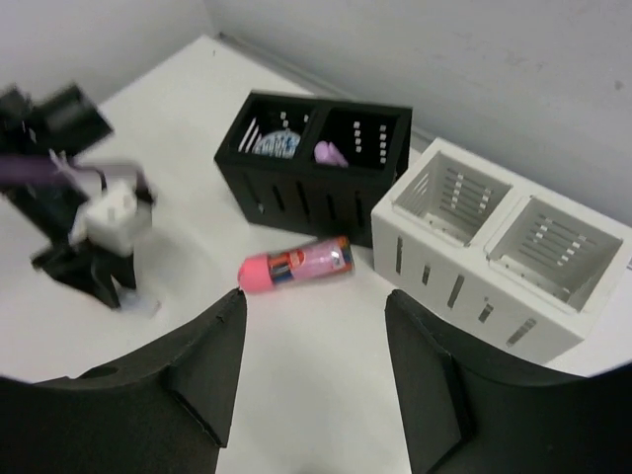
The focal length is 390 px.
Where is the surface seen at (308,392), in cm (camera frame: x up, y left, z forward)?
(-15.5, 1.5, 39.8)

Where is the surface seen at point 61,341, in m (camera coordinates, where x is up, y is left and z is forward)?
(-0.119, 0.314, 0.462)

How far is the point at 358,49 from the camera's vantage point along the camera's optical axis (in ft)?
1.96

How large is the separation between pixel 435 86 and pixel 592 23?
20.3 cm

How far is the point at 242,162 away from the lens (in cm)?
40.1

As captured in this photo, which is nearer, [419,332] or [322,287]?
[419,332]

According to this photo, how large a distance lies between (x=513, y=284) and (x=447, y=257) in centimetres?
5.3

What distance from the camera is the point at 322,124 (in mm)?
409

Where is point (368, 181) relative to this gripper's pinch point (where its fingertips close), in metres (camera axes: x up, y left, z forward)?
(0.078, -0.046, 0.216)

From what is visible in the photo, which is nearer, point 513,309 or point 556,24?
point 513,309

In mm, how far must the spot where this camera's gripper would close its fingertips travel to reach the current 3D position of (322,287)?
308

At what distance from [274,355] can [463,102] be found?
40.8cm

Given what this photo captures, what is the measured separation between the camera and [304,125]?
1.489 ft

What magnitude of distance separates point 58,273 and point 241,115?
0.26 m

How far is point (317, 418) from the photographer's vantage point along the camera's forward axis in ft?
1.26

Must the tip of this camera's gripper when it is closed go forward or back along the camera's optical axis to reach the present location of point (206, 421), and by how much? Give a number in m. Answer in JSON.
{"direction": "back", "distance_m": 0.054}

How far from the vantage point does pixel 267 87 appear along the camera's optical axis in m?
0.65

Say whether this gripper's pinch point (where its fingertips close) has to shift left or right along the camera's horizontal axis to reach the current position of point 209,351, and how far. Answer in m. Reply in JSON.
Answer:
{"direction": "left", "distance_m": 0.026}

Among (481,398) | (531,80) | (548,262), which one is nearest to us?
(481,398)

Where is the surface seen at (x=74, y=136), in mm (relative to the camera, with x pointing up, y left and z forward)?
(102, 241, 373)

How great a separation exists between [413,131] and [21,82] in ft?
2.23

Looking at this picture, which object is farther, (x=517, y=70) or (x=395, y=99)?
(x=395, y=99)

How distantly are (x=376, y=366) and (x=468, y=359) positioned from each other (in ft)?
1.12

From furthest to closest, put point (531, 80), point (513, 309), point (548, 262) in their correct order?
point (531, 80) > point (548, 262) > point (513, 309)

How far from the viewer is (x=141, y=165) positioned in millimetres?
597

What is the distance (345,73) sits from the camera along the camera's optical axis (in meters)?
0.66

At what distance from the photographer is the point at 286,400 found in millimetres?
397
